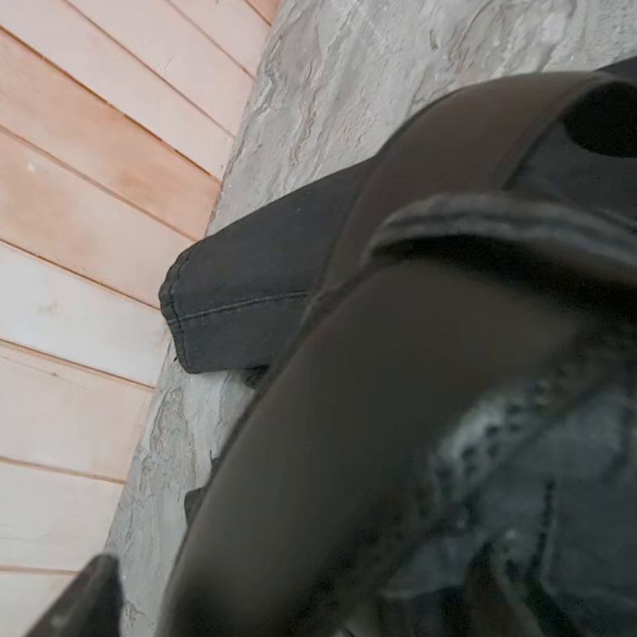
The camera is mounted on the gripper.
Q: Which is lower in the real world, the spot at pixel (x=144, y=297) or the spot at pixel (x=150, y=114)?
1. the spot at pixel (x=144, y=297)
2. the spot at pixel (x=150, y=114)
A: 1
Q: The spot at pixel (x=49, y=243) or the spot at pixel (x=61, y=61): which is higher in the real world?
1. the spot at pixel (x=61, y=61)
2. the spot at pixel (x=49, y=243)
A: 1
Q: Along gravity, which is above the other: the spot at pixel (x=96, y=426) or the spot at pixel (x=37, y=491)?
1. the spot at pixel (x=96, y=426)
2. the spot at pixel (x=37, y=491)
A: 2
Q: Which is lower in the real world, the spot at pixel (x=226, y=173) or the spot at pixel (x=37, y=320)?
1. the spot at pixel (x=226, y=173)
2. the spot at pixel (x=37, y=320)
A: 1
